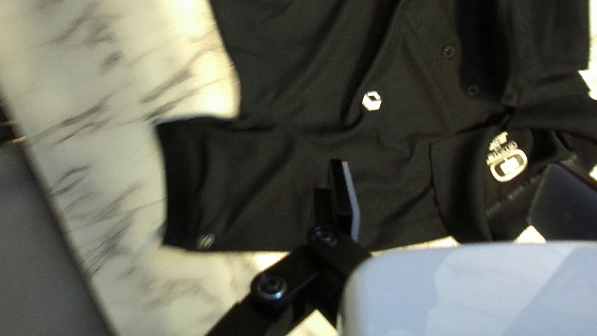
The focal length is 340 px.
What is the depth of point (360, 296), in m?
0.069
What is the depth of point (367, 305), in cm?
6.7
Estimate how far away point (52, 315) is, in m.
0.399
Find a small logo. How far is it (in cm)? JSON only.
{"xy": [506, 158], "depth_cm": 37.9}
